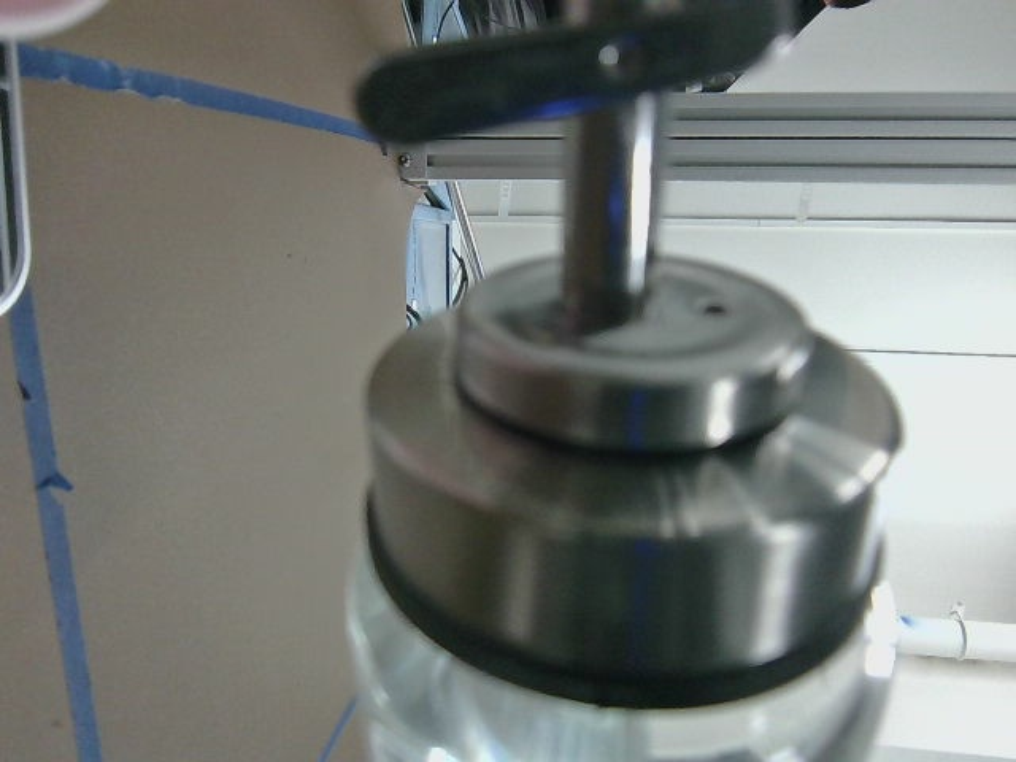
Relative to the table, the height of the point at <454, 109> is 5.6 inches.
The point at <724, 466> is 8.2 inches above the table.
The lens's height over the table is 7.0 inches.
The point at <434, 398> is 4.9 inches above the table.
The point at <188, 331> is 0.0 inches above the table.
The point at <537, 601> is 6.3 inches above the table.
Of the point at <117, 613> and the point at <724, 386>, the point at <117, 613> is lower.
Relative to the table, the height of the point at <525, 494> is 6.2 inches.
